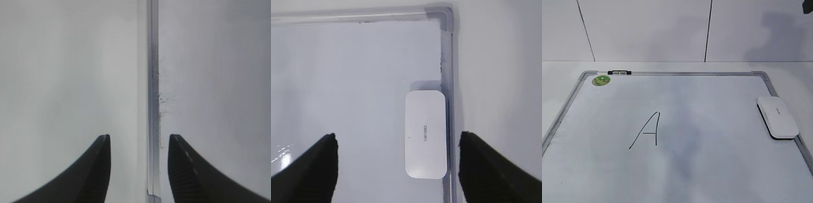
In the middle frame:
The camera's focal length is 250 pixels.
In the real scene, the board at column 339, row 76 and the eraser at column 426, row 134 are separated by 0.18 m, point to point.
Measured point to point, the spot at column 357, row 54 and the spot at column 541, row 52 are 0.30 m apart.
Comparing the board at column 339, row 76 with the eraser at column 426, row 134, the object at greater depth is the board.
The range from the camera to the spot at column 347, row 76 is 0.42 m.
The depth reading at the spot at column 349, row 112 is 0.42 m.
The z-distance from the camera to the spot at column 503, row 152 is 0.39 m.
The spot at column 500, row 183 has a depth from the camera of 0.08 m.
